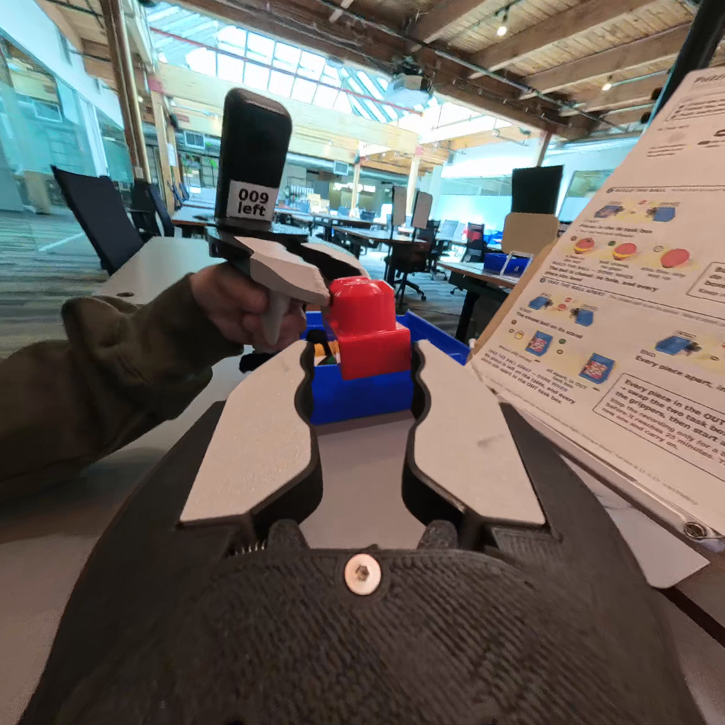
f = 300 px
[request] the camera and the point at (633, 492) more than 0.6 m apart? Return a boolean.
[reply] false
[request] Find the difference in distance from the camera, the point at (52, 285) versus the point at (620, 266). [meters] Use a full sentence.
[reply] How much farther the point at (52, 285) is than the point at (620, 266) from the camera: 2.601 m.
[request] Find the depth of the point at (47, 184). [meters] Use a full sentence.
[reply] The depth of the point at (47, 184) is 4.227 m.
[request] Assess if the point at (389, 399) is at a larger distance from the camera than the point at (32, 595). Return a boolean.
[reply] true
[request] Using depth, how far is the point at (32, 595) from the point at (633, 492)? [meters] Use a full sentence.
[reply] The point at (633, 492) lies at a distance from the point at (32, 595) of about 0.469 m.
[request] If I'm looking through this camera, how far away is the point at (70, 153)? [meters] Use a full sentence.
[reply] The range from the camera to the point at (70, 153) is 4.502 m.
